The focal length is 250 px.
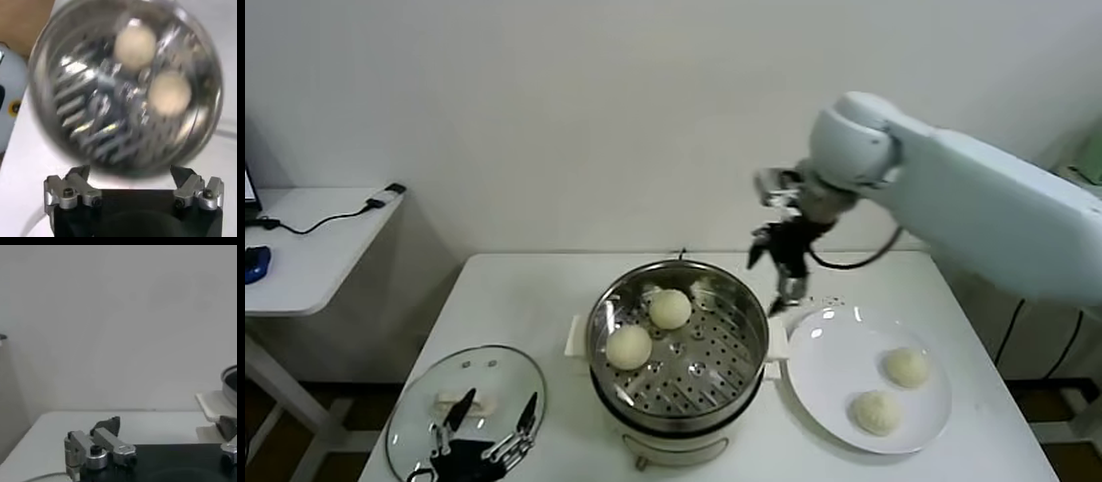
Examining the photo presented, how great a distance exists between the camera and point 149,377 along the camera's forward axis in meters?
0.731

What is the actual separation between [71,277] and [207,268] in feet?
1.175

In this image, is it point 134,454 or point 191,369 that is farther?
point 191,369

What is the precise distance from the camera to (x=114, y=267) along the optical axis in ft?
2.144

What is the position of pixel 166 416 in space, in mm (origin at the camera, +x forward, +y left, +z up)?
(714, -141, -155)

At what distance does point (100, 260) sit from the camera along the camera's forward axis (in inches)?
25.65

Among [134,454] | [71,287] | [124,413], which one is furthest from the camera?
[124,413]

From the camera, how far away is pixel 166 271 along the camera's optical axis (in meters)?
0.646

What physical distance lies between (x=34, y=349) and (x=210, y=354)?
497 millimetres

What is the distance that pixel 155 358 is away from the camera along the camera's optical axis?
71.3 centimetres

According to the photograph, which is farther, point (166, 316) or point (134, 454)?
point (166, 316)

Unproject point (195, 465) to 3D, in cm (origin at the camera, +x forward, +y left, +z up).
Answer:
(15.6, -5.0, -6.6)

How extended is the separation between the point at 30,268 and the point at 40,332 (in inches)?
6.49

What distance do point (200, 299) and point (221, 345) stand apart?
148mm

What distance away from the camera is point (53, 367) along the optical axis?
741 millimetres

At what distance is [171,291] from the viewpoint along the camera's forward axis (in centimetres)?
65.9

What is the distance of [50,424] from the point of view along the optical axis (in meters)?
0.695

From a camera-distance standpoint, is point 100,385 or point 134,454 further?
point 100,385

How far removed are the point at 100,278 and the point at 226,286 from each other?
1.123 ft

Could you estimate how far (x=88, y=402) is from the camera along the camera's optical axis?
0.764 meters

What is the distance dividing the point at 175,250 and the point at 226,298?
18.7cm

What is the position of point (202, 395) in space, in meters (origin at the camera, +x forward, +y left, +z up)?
(0.363, -0.127, -0.049)

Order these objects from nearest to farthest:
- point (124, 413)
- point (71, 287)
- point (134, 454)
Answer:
point (134, 454)
point (71, 287)
point (124, 413)
